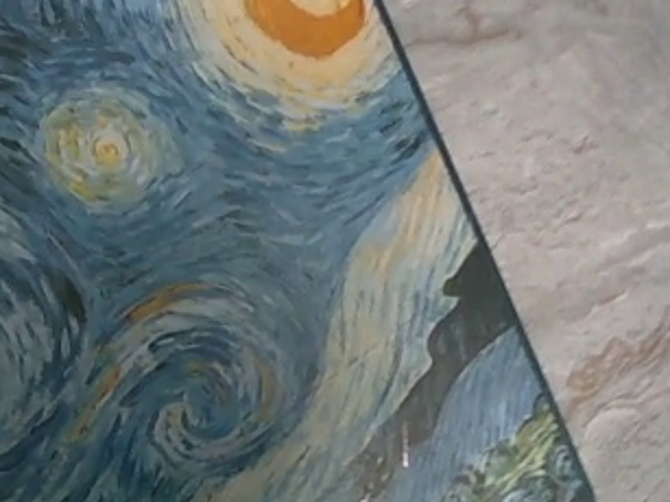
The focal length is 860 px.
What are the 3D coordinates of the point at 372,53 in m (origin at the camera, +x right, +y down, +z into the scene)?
(0.005, -0.028, 0.122)

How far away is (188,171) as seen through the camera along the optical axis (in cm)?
10.8

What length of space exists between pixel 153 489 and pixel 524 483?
0.06 meters

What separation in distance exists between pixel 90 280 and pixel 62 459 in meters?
0.02

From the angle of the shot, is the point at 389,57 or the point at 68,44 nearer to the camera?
the point at 68,44

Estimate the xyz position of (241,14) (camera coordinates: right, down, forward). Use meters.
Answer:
(-0.012, -0.031, 0.111)

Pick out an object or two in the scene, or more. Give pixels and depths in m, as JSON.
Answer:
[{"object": "box lid", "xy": [81, 345], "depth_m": 0.101}]

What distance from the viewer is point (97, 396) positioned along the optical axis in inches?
4.03

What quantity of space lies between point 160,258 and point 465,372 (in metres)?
0.05

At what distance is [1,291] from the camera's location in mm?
97

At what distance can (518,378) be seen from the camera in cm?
13.5

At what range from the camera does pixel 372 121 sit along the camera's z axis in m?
0.12

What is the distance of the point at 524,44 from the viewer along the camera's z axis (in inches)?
9.75

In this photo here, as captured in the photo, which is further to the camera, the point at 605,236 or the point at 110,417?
the point at 605,236

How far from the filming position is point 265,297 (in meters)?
0.11

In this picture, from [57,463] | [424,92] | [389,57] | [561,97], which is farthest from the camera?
[561,97]

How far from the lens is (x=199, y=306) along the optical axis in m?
0.11

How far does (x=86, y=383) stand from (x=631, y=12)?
23.2 centimetres
